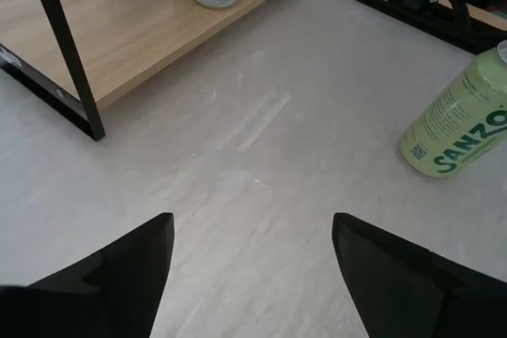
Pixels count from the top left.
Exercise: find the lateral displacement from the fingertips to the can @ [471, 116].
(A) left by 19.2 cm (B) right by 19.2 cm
(B)
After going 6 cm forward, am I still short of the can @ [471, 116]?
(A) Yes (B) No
(A)
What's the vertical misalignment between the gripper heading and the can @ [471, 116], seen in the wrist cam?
Up by 1.4 cm.
